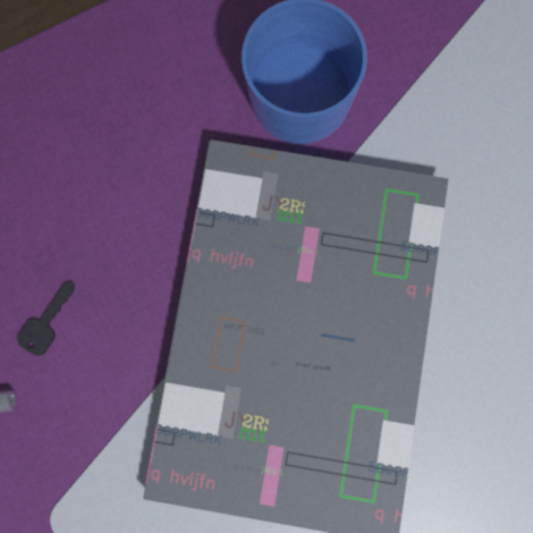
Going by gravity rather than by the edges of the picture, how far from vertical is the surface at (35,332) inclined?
90°

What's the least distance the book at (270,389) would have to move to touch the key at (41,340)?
6.7 centimetres

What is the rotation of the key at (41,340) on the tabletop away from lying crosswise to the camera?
58°

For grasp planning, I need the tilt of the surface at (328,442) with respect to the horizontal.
0°

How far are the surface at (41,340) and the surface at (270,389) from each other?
14.1 centimetres

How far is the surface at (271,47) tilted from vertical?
3°

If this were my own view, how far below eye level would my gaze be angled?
83°

